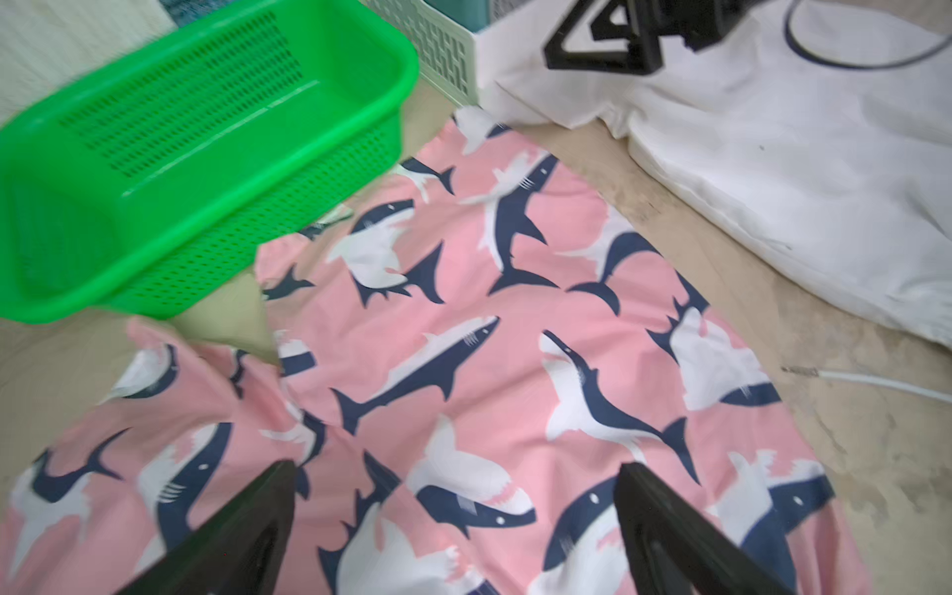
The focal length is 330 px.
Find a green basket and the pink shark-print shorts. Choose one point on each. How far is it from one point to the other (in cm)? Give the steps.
Green basket: pixel (186, 155), depth ≈ 40.1 cm
Pink shark-print shorts: pixel (504, 354), depth ≈ 27.4 cm
Offset in the image plane ≈ 41.8 cm
Depth offset = 40.1 − 27.4 = 12.7 cm
Distance = √(offset in the image plane² + depth offset²) = √(41.8² + 12.7²) = 43.7 cm
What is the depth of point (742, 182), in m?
0.297
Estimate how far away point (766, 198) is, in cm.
28.9
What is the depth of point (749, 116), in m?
0.314
